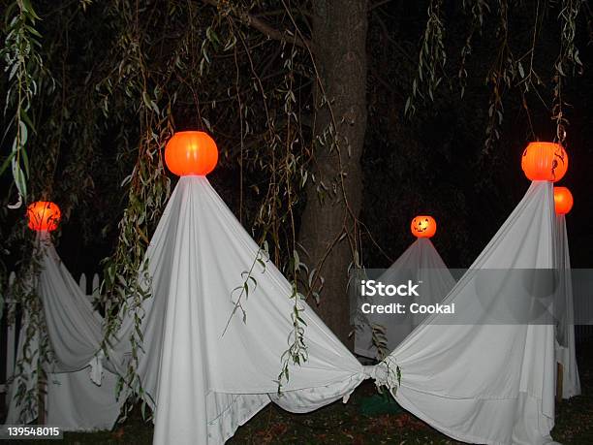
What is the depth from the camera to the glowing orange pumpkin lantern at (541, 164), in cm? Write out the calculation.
Edges: (520, 161), (568, 161)
Physical span across the line of sight ~ 25.9 cm
Apparent span = 568 - 520 = 48 px
Focal length ~ 680 px
Distance = focal length * physical span / apparent span = 680 * 25.9 / 48 = 366.9 cm
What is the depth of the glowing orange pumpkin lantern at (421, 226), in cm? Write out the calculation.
Edges: (410, 226), (436, 226)
Physical span across the line of sight ~ 27.5 cm
Apparent span = 436 - 410 = 26 px
Distance = focal length * physical span / apparent span = 680 * 27.5 / 26 = 719.2 cm
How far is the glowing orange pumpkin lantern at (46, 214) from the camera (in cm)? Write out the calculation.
Edges: (27, 216), (61, 216)
Physical span across the line of sight ~ 19.8 cm
Apparent span = 61 - 27 = 34 px
Distance = focal length * physical span / apparent span = 680 * 19.8 / 34 = 396.0 cm
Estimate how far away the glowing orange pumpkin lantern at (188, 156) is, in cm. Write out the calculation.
Edges: (163, 153), (218, 153)
Physical span across the line of sight ~ 24.8 cm
Apparent span = 218 - 163 = 55 px
Distance = focal length * physical span / apparent span = 680 * 24.8 / 55 = 306.6 cm
